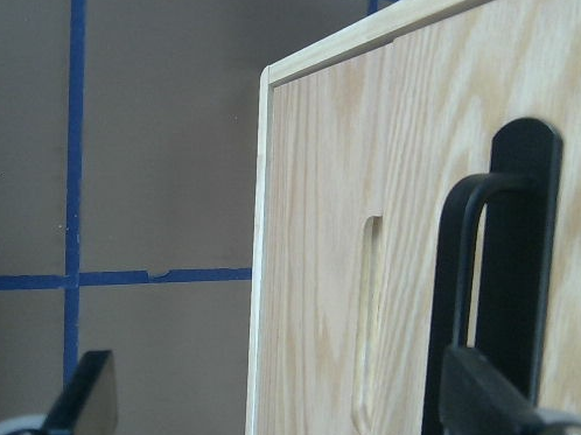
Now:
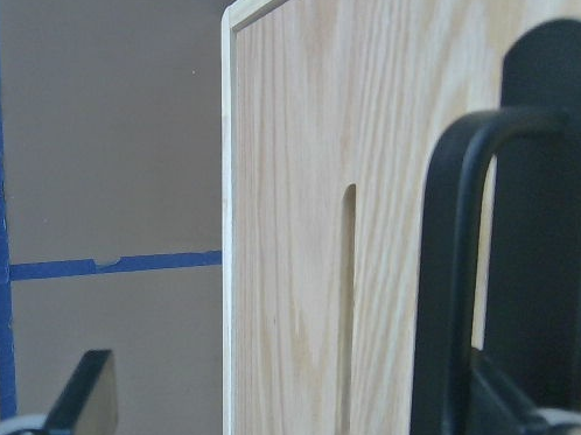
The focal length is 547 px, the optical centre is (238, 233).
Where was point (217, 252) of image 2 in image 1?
[248, 269]
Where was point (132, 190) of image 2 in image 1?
[181, 214]
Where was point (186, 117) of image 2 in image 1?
[227, 155]
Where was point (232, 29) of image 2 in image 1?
[270, 85]
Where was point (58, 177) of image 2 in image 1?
[123, 201]
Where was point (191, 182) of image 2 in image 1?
[230, 209]
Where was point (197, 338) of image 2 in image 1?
[228, 342]
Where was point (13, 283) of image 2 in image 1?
[81, 288]
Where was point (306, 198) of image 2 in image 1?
[332, 226]
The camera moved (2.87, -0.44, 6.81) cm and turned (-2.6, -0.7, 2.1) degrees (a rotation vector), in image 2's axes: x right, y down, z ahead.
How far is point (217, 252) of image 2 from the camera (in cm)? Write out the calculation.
Same point in image 1: (248, 269)
Lens distortion: small
Corrected for the turn = (248, 269) rotated by (2.6, 0.7, -2.1) degrees = (256, 244)
Disparity in x = 256 - 217 = 39 px
Pixels from centre = 256 - 238 = 18 px
Depth = (focal length * move right - pixels from centre * move ahead) / disparity = (547 * 2.87 - 18 * 6.81) / 39 = (1569.89 - 122.58) / 39 = 1447.31 / 39 = 37.1 cm
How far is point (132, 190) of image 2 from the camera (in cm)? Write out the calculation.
Same point in image 1: (181, 214)
Lens distortion: small
Corrected for the turn = (181, 214) rotated by (2.6, 0.7, -2.1) degrees = (186, 191)
Disparity in x = 186 - 132 = 54 px
Pixels from centre = 186 - 238 = -52 px
Depth = (focal length * move right - pixels from centre * move ahead) / disparity = (547 * 2.87 - (-52) * 6.81) / 54 = (1569.89 - (-354.12)) / 54 = 1924.01 / 54 = 35.6 cm
